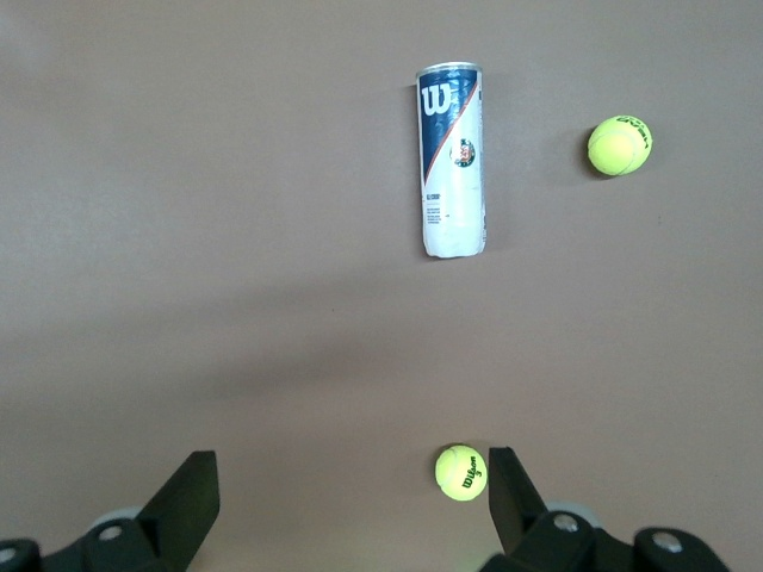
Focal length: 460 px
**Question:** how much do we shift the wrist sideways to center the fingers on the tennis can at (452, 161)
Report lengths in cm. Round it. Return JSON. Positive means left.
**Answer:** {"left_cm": -9}

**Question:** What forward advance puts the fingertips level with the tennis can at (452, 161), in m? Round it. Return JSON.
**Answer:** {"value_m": 0.36}

